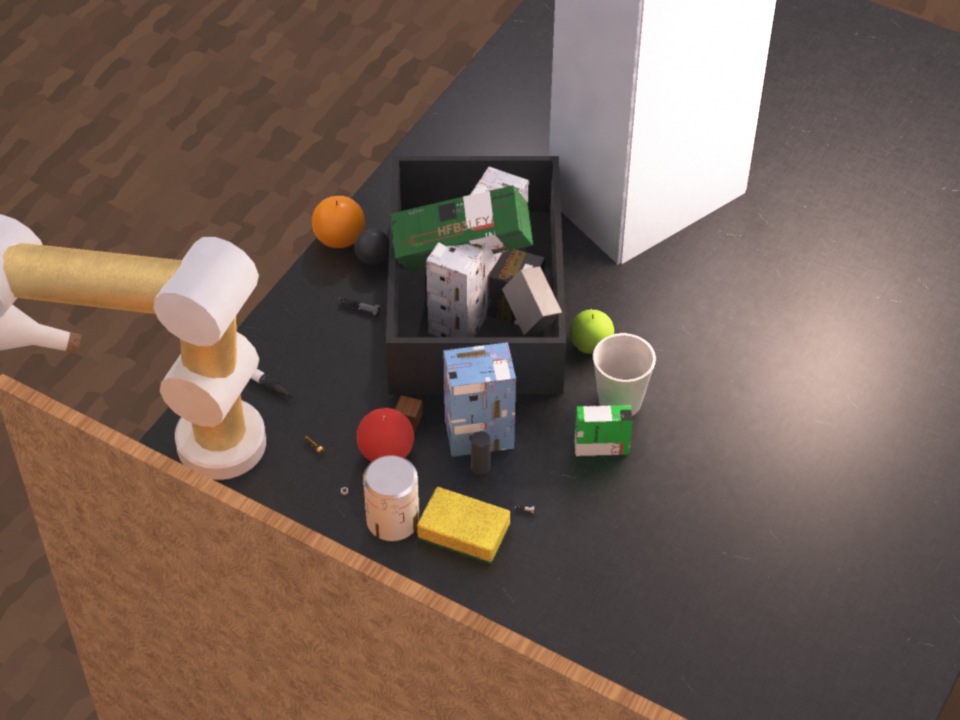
(1) Can you measure the cube at [410, 410] to the spot at [160, 374] in feet? A rough figure will do. Tell me briefly.
Solution: Around 5 ft.
(2) How far off is the spot at [160, 374] from whoever took this picture in feet? A rough figure will do. Tell me briefly.
Solution: Its depth is about 13 ft.
(3) From the camera, how far is the box at [479, 396] in feet? A rough figure will do. Tell me briefly.
Solution: It's 9 ft away.
(4) How far back from the lens is the cube at [410, 410] in feet? A rough figure will do. Tell me briefly.
Solution: Around 9 ft.
(5) Range to the cylinder at [480, 452] in feet? A rough figure will do. Tell me briefly.
Solution: I'd say 9 ft.
(6) Checking: how far is the spot at [464, 281] from my camera right now in feet? A rough figure will do. Tell me briefly.
Solution: I'd estimate 9 ft.
(7) Checking: how far is the spot at [563, 65] from my camera right now in feet? A rough figure will do. Tell me briefly.
Solution: Close to 9 ft.
(8) When you look at this photo, can you tell me which of the two, the spot at [80, 97] or the spot at [555, 306], is positioned farther away from the camera that took it? Tell me briefly.
Solution: Probably the spot at [80, 97].
